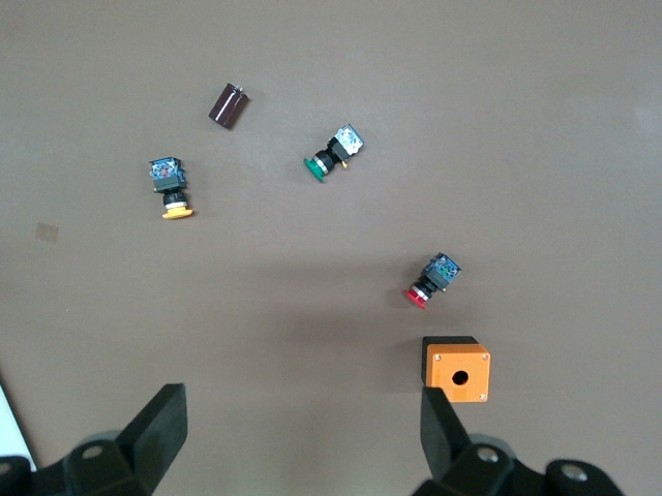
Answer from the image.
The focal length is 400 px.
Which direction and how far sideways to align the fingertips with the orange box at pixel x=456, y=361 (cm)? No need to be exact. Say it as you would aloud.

Eighteen centimetres right.

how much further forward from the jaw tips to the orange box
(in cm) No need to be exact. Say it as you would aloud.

Thirty-five centimetres.

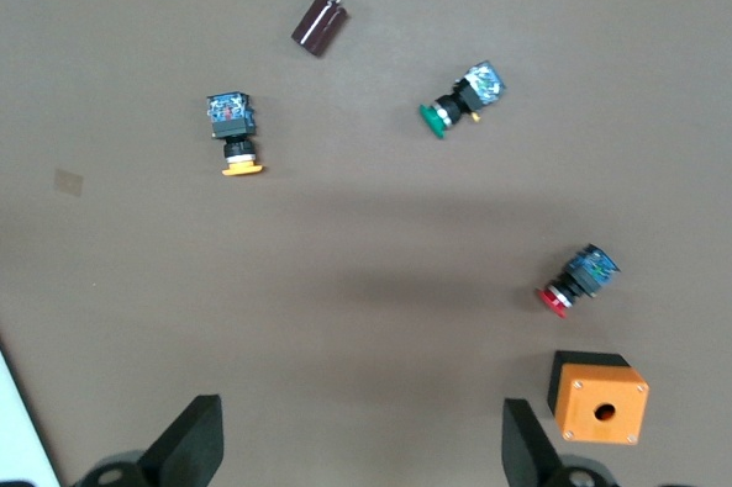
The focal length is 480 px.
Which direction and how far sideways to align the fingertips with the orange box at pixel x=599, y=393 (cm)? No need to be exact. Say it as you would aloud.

Twenty-two centimetres right.

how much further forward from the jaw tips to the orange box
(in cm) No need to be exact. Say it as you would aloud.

Thirty centimetres.

